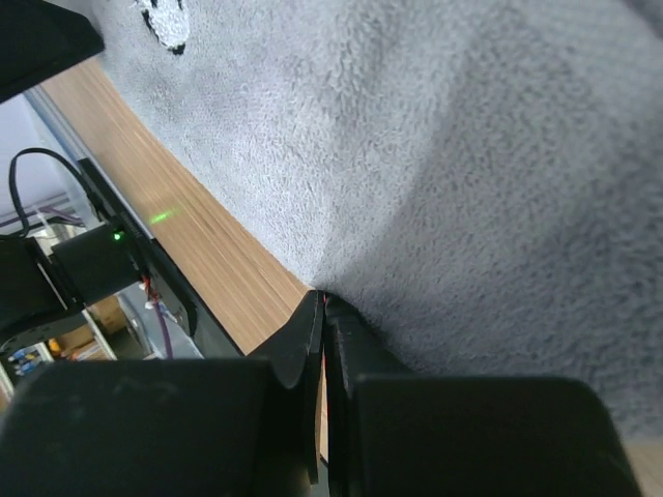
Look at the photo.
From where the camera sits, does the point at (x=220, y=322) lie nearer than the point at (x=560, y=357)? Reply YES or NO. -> NO.
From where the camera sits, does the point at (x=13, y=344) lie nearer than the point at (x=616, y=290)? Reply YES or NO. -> NO.
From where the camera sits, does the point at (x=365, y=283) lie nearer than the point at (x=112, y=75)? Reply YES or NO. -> YES.
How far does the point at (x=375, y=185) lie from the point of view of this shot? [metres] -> 0.093 m.
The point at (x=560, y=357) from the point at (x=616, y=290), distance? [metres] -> 0.019 m.
